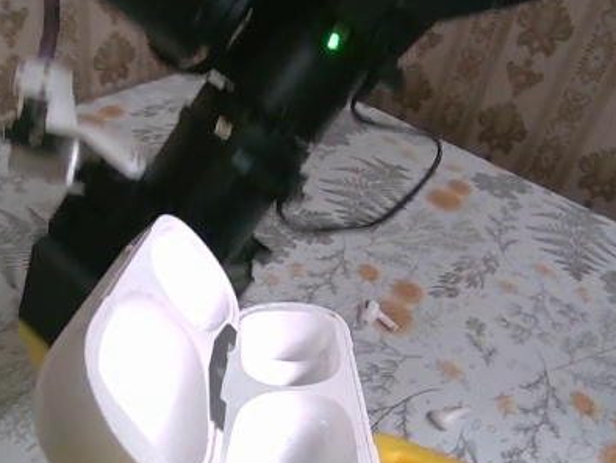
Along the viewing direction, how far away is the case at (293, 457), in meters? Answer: 0.072 meters.
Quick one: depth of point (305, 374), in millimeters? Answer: 93 millimeters.
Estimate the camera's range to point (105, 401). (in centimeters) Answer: 5.5 centimeters.
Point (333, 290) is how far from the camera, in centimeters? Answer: 53.3 centimeters.
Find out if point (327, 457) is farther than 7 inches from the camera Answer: Nope.
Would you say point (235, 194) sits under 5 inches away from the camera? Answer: Nope.
